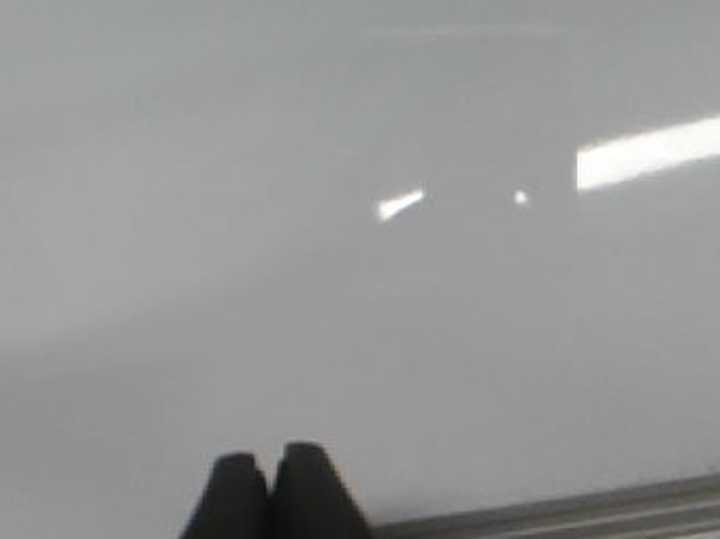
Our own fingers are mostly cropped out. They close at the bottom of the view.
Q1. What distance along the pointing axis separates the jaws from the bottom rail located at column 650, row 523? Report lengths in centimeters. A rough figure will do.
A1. 4 centimeters or so.

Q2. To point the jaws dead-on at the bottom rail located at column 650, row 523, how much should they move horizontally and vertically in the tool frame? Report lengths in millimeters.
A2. Move the gripper 57 millimeters right and 25 millimeters down.

